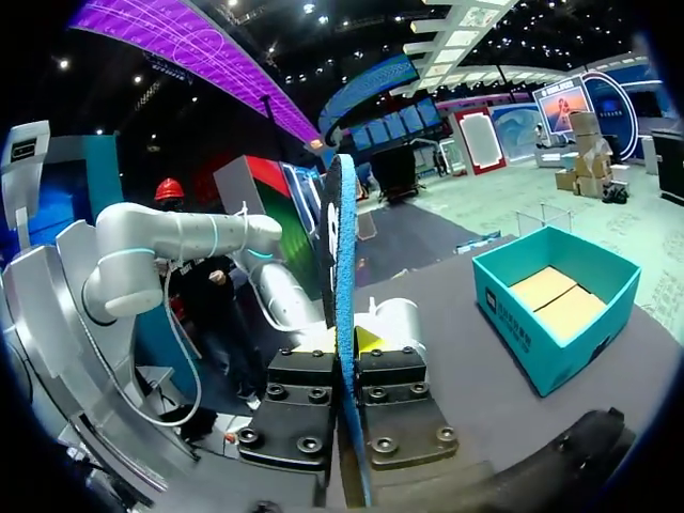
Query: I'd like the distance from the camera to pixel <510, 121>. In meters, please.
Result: 5.59 metres
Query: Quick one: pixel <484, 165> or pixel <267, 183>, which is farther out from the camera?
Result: Pixel <484, 165>
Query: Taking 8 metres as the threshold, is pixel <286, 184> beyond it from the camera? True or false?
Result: False
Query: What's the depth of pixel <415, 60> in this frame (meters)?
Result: 5.64 metres
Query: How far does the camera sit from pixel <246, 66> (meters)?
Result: 4.52 metres
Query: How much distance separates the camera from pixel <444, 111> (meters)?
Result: 6.67 metres
